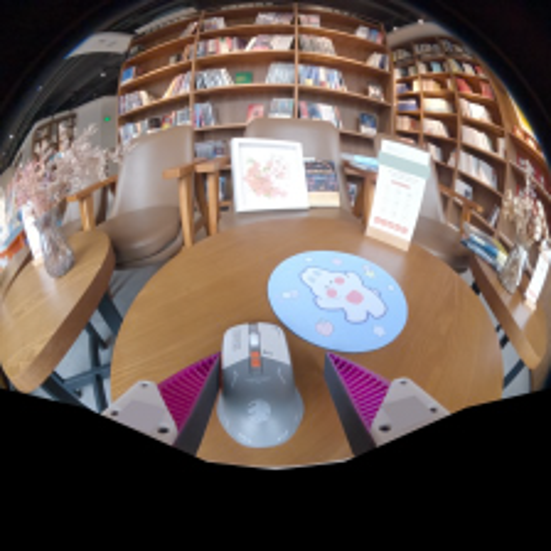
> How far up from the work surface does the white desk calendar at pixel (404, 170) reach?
20.3 centimeters.
